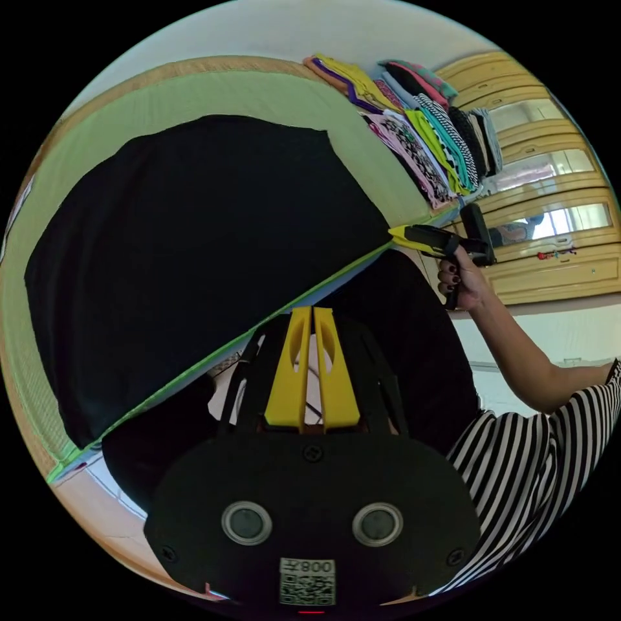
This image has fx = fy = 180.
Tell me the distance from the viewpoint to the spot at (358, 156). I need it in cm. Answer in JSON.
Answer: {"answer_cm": 55}
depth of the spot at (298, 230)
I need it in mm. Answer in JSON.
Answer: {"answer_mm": 399}
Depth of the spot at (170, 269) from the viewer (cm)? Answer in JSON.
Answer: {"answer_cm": 27}
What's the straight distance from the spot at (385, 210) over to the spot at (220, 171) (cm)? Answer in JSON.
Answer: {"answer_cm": 55}
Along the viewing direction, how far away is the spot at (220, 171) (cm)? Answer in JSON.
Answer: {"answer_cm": 31}
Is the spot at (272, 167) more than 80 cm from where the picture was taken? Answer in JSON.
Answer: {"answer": false}
